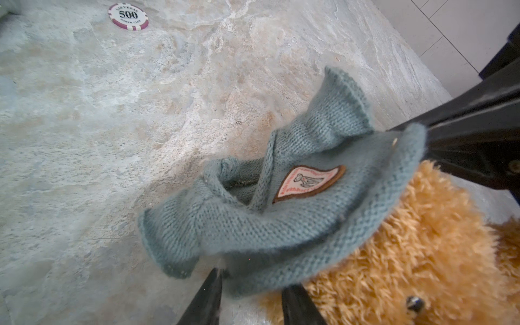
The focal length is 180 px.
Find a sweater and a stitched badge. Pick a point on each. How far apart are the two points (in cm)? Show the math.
Sweater: at (281, 225), depth ≈ 7.9 cm
Stitched badge: at (308, 183), depth ≈ 9.7 cm
Gap in the image plane ≈ 2.4 cm
Depth gap = 9.7 - 7.9 = 1.8 cm
Total distance = sqrt(gap in the image plane^2 + depth gap^2) = sqrt(2.4^2 + 1.8^2) = 3.0 cm
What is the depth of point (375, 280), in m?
0.075
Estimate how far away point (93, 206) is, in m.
0.135
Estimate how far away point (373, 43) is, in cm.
42.2
